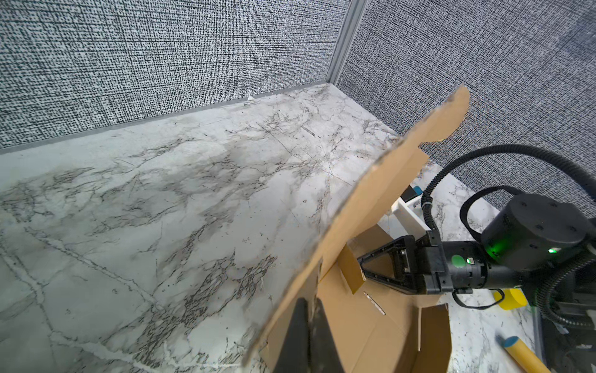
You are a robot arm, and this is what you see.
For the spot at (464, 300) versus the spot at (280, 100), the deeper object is the spot at (280, 100).
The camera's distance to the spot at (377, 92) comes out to twenty-eight inches.
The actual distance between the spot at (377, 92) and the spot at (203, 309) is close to twenty-nine inches.
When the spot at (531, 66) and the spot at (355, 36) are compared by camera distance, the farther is the spot at (355, 36).
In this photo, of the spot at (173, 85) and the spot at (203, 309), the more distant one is the spot at (173, 85).
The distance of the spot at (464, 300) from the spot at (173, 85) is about twenty-five inches.
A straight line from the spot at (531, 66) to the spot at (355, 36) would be eighteen inches long.
